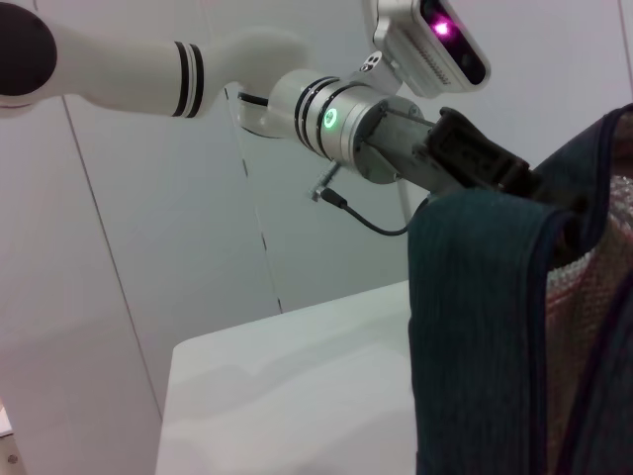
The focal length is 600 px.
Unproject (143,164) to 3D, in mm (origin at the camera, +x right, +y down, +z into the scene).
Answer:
(-445, -186, 1493)

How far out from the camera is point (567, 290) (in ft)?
0.873

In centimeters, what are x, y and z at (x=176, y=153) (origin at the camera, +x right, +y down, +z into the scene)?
(-36.6, -21.4, 149.8)

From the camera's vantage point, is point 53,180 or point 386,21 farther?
point 53,180

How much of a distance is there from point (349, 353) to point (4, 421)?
135.3cm

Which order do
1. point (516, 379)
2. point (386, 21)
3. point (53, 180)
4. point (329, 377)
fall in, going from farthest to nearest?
point (53, 180), point (329, 377), point (386, 21), point (516, 379)

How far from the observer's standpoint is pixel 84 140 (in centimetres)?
147.1

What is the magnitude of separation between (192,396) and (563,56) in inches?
24.19

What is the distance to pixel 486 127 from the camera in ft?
3.328

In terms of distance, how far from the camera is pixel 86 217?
4.889 feet

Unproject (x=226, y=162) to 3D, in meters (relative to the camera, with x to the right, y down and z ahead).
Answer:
(-0.243, -0.194, 1.513)

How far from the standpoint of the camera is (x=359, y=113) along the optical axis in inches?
16.54

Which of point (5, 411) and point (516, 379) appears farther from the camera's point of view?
point (5, 411)

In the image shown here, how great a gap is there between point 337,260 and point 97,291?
614 mm

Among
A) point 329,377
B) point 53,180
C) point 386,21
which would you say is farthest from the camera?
point 53,180

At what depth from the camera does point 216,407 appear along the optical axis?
58.2cm

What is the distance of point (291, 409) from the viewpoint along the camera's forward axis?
55.1 centimetres

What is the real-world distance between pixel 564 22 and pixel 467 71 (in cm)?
38.7

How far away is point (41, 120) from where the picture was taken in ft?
4.765

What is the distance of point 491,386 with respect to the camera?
0.242 metres

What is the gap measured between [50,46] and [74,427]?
54.10 inches

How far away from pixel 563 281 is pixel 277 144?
1.299 metres
